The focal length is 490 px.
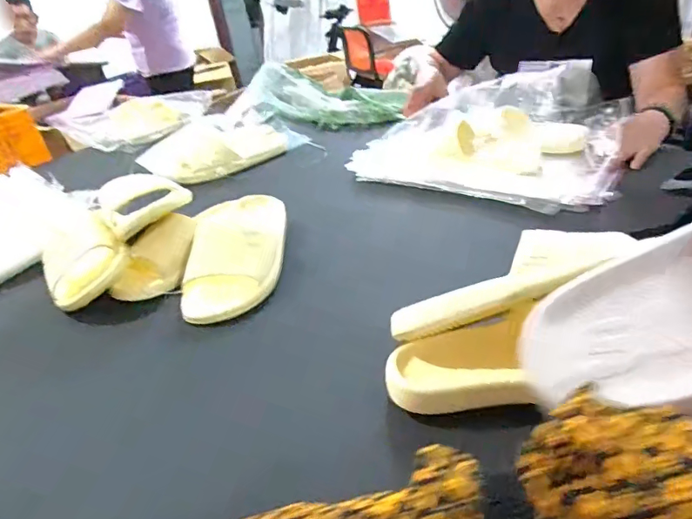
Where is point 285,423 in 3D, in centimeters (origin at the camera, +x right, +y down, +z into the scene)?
(-6.4, 17.6, 53.3)

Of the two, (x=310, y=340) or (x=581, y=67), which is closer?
(x=310, y=340)

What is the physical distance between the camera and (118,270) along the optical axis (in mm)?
638

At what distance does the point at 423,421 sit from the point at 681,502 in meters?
0.272

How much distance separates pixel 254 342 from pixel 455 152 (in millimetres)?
499

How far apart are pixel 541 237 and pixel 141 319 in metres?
0.505

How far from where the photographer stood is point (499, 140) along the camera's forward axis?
822mm

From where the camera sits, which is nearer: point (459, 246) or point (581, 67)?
point (459, 246)

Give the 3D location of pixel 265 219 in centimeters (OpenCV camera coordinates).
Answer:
(-11.3, -5.7, 70.2)

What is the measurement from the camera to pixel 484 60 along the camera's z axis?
119.5cm

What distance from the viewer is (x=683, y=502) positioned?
0.152m

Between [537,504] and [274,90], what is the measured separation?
1186mm

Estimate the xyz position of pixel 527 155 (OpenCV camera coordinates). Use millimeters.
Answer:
(304, -174, 806)

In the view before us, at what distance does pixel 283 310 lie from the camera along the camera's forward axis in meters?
0.580

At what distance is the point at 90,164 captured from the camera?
1.164 meters

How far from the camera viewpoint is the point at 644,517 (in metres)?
0.154

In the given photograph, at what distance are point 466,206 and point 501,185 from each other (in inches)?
5.60

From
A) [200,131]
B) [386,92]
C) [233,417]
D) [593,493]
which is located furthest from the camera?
[386,92]

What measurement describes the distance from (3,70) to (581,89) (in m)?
2.514

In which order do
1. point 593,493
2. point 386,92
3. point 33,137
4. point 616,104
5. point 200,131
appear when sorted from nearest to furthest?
point 593,493 < point 616,104 < point 200,131 < point 33,137 < point 386,92

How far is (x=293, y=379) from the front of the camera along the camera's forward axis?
0.547m

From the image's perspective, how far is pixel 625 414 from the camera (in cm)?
19.4

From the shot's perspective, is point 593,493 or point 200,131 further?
point 200,131
